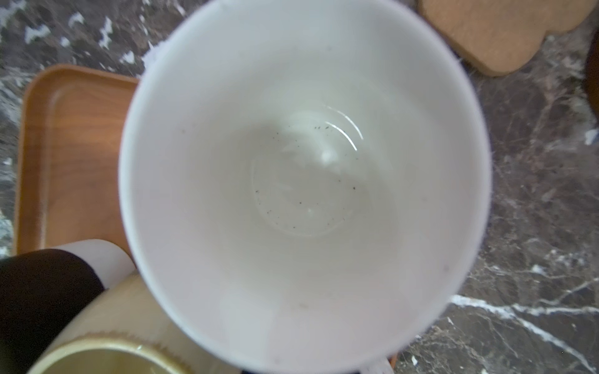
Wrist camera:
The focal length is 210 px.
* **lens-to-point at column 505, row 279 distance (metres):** 0.168
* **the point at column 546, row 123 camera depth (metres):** 0.156
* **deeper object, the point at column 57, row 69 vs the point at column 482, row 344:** point at column 482, row 344
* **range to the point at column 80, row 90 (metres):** 0.162
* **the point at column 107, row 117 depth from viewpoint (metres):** 0.163
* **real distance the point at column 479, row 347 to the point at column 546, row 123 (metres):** 0.174
